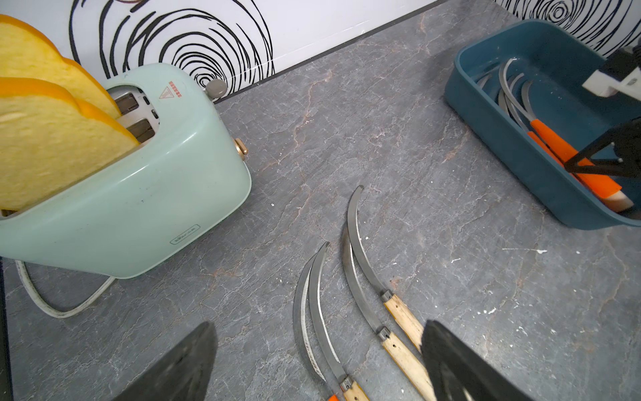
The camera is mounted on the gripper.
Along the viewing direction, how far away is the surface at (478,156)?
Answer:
Roughly 401 mm
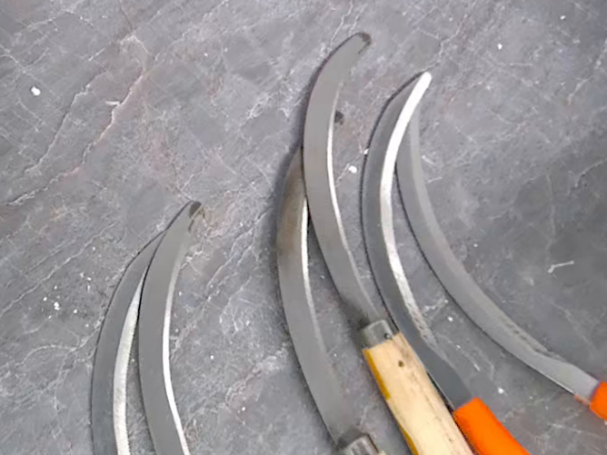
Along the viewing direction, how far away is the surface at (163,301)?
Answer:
Roughly 294 mm
